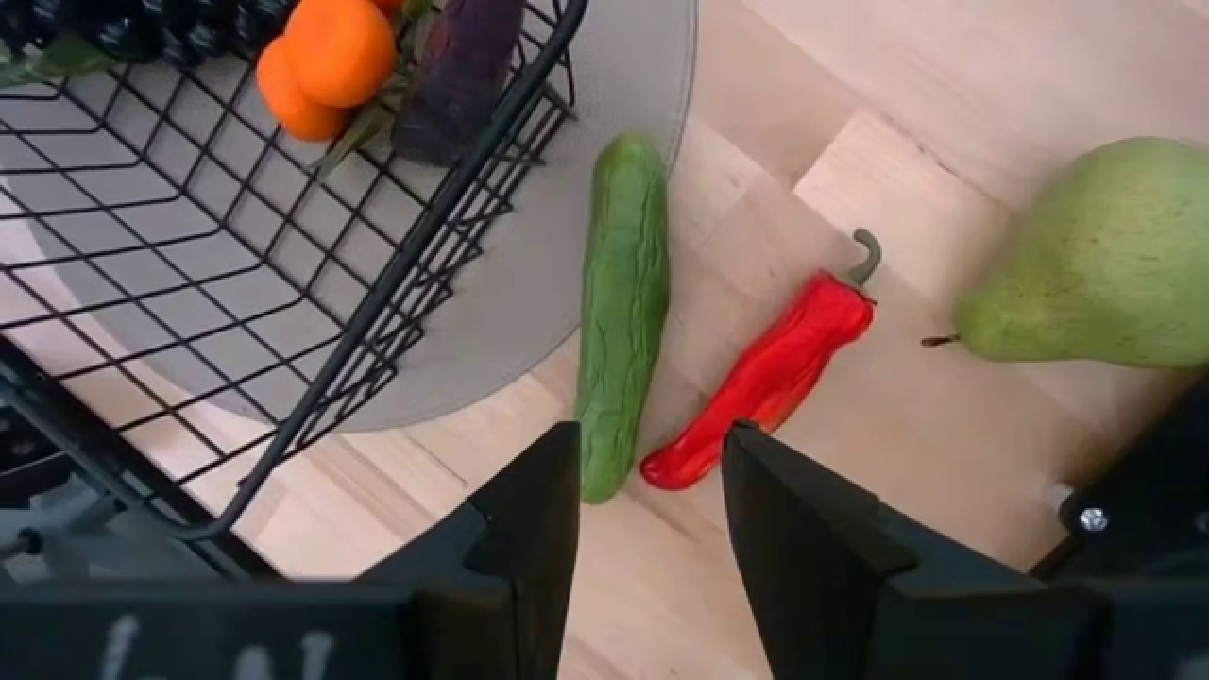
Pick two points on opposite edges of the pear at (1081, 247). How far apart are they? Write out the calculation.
True span ≈ 7.2 cm
Endpoints: (1081, 155), (1081, 357)
Span in the image = 357 - 155 = 202 px
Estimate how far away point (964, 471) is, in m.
0.27
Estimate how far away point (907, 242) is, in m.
0.27
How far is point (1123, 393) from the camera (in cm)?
25.7
